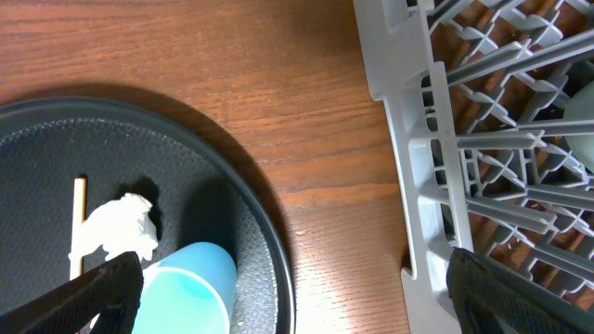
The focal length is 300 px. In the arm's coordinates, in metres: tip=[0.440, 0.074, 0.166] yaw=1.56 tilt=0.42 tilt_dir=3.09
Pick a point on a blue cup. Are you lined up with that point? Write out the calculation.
Blue cup: at (188, 290)
Going straight down, the gripper lands at: (291, 202)
Error right in the picture ≈ -0.090 m
Error up in the picture ≈ -0.077 m
Picture right, in the arm's axes = (cos(yaw), sin(yaw)) = (cos(1.56), sin(1.56)) = (0.011, 1.000)
Picture up, in the arm's axes = (-sin(yaw), cos(yaw)) = (-1.000, 0.011)
Move = error right · picture right + error up · picture up = -0.090 · (0.011, 1.000) + (-0.077) · (-1.000, 0.011) = (0.076, -0.091) m
Target = tip + move = (0.440, 0.074) + (0.076, -0.091) = (0.516, -0.017) m
Distance to move = √(0.076² + (-0.091)²) = 0.119 m
Lined up (within 0.02 m)? 0.119 ≥ 0.02, so no
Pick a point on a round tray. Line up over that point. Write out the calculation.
Round tray: at (71, 137)
Going straight down, the gripper lands at: (291, 202)
Error right in the picture ≈ -0.193 m
Error up in the picture ≈ 0.057 m
Picture right, in the arm's axes = (cos(yaw), sin(yaw)) = (cos(1.56), sin(1.56)) = (0.011, 1.000)
Picture up, in the arm's axes = (-sin(yaw), cos(yaw)) = (-1.000, 0.011)
Move = error right · picture right + error up · picture up = -0.193 · (0.011, 1.000) + 0.057 · (-1.000, 0.011) = (-0.059, -0.192) m
Target = tip + move = (0.440, 0.074) + (-0.059, -0.192) = (0.381, -0.118) m
Distance to move = √((-0.059)² + (-0.192)²) = 0.201 m
Already lined up (within 0.02 m)? 0.201 ≥ 0.02, so no
